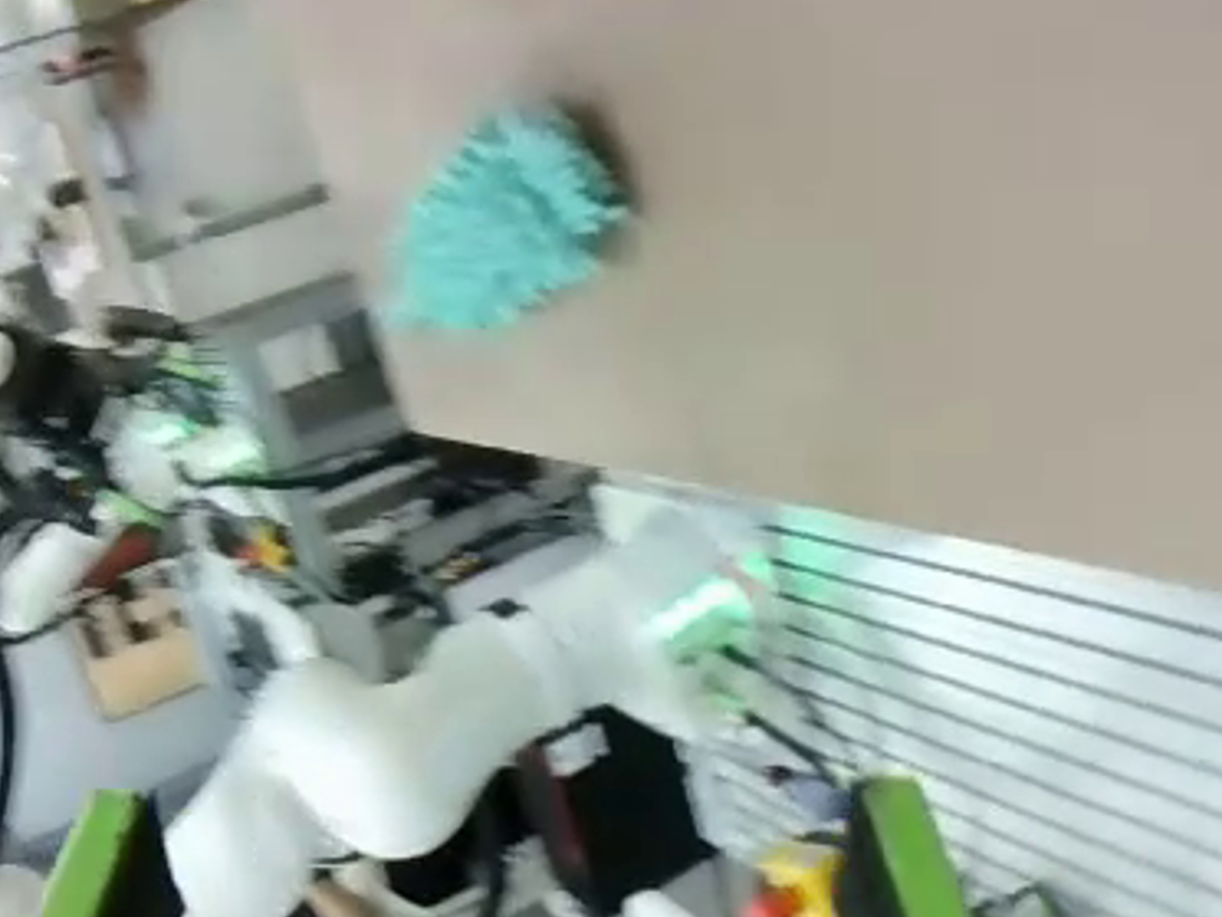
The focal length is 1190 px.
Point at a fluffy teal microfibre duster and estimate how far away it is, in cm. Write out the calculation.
Pixel: (510, 221)
Edges: (438, 175), (556, 294)
Apparent size = sqrt((556 - 438)**2 + (294 - 175)**2) = 168 px
Actual size ~ 10.5 cm
Distance from the camera = focal length * actual size / apparent size = 1190 * 10.5 / 168 = 74.4 cm
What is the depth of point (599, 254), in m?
0.689
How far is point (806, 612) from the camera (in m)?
0.899
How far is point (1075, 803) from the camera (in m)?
0.692
